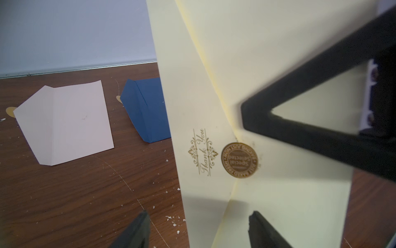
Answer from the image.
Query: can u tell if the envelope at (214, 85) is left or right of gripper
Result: Right
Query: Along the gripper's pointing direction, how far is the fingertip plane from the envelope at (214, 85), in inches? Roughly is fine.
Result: 1 inch
